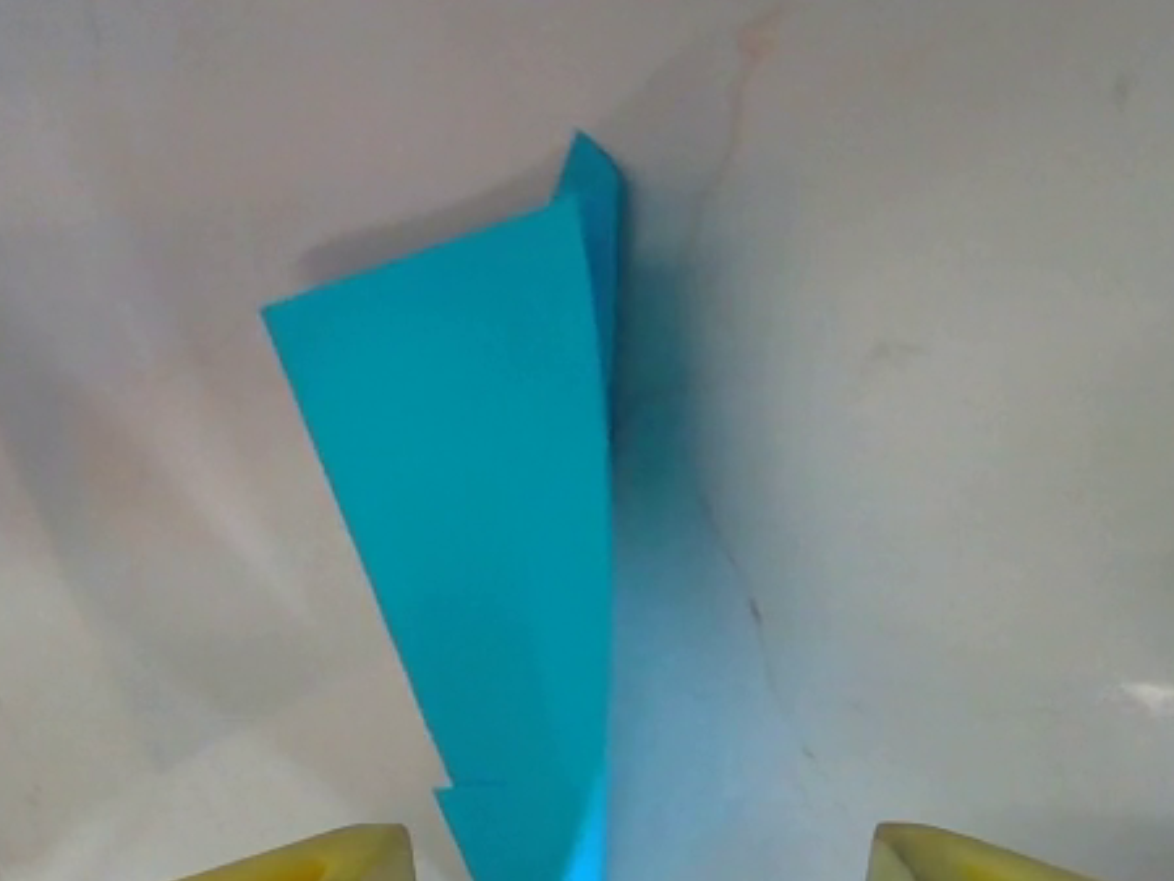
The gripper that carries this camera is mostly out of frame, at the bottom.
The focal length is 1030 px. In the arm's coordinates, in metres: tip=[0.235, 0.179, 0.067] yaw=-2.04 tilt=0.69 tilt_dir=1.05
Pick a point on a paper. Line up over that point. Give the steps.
Paper: at (451, 367)
Where the gripper would land: (919, 628)
Error right in the image ≈ -0.077 m
Error up in the image ≈ 0.023 m
Image right, in the arm's axes = (cos(yaw), sin(yaw)) = (cos(-2.04), sin(-2.04)) = (-0.452, -0.892)
Image up, in the arm's axes = (-sin(yaw), cos(yaw)) = (0.892, -0.452)
Move = error right × image right + error up × image up = -0.077 × (-0.452, -0.892) + 0.023 × (0.892, -0.452) = (0.055, 0.058) m
Target = tip + move = (0.235, 0.179) + (0.055, 0.058) = (0.290, 0.237) m
Length of the move = √(0.055² + 0.058²) = 0.080 m
Lined up to begin with (within 0.02 m)? 0.080 ≥ 0.02, so no
